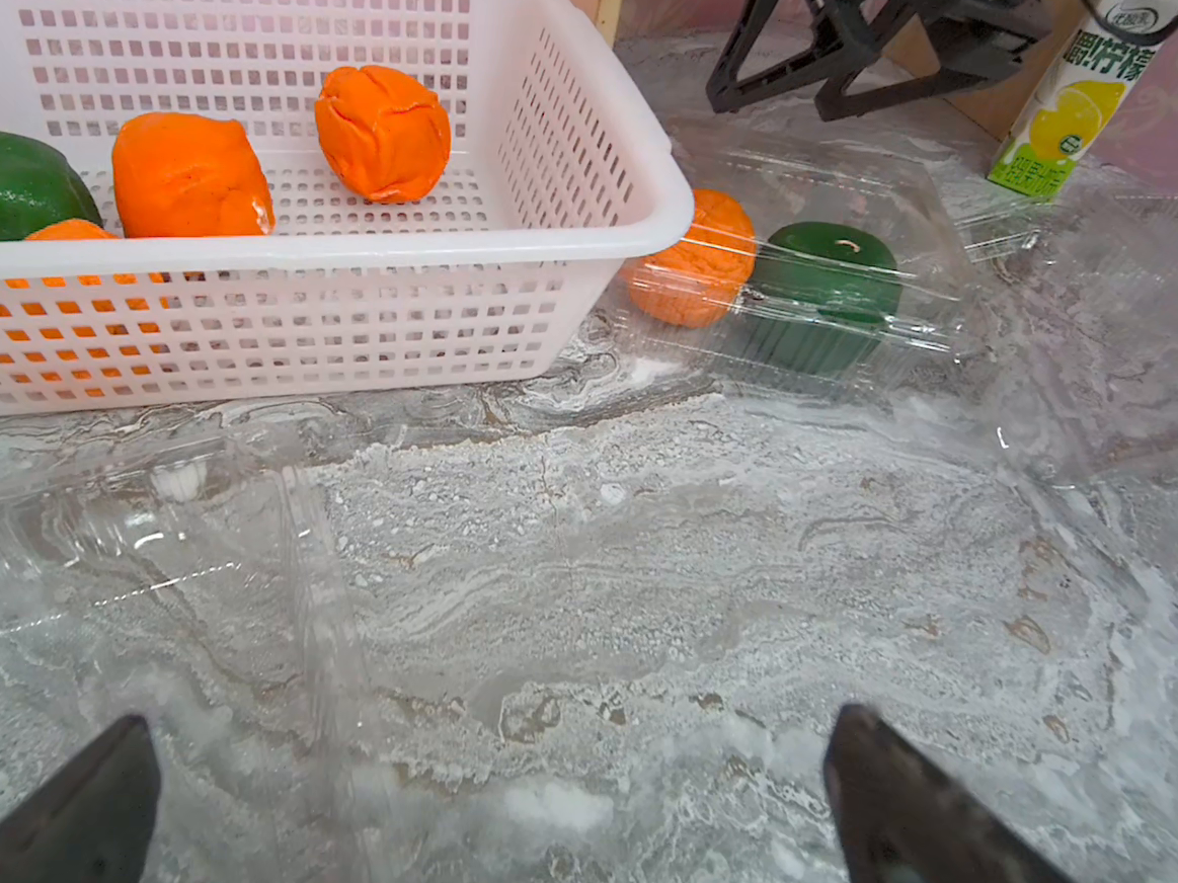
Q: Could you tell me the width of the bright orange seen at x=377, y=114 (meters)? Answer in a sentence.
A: It measures about 0.074 meters.
